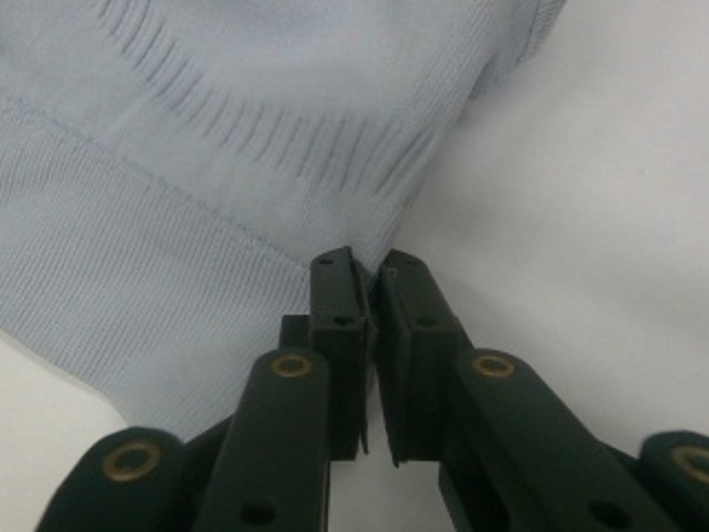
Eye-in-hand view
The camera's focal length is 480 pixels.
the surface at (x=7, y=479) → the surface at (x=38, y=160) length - 9.3 centimeters.
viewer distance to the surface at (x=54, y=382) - 11.9 centimeters.
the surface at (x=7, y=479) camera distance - 11.5 centimeters.
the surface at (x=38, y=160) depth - 14.4 centimeters.
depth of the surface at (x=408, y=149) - 11.6 centimeters.
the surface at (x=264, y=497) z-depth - 5.0 centimeters.
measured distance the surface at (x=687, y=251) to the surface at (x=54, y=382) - 16.8 centimeters.
